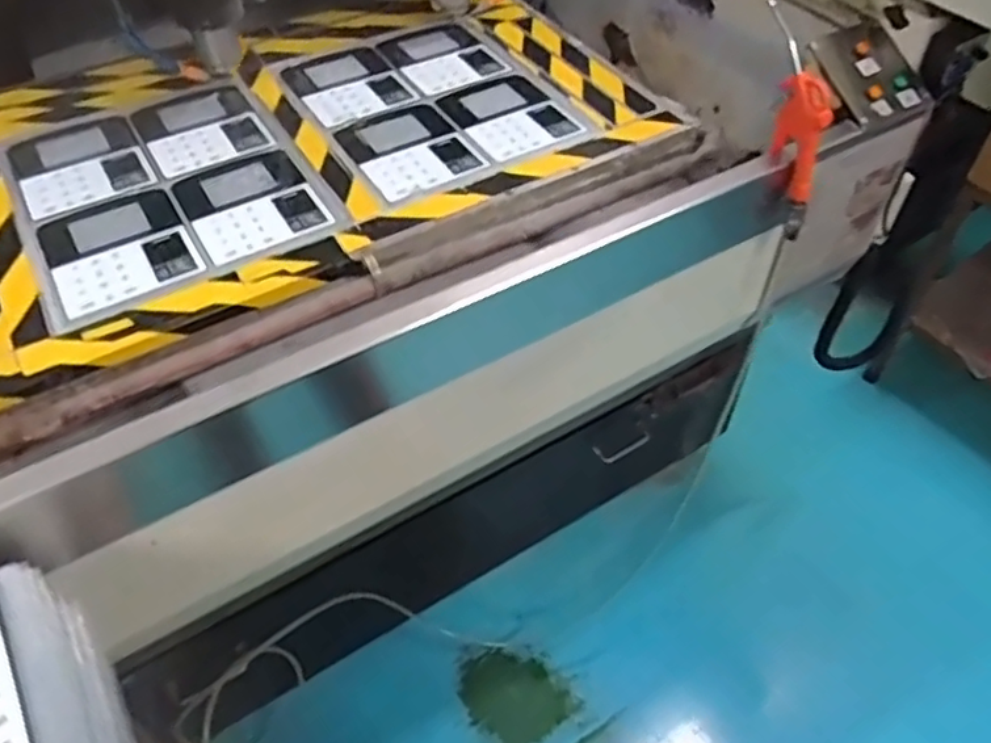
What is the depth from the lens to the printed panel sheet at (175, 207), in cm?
95.2
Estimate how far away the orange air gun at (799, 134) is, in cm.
88.0
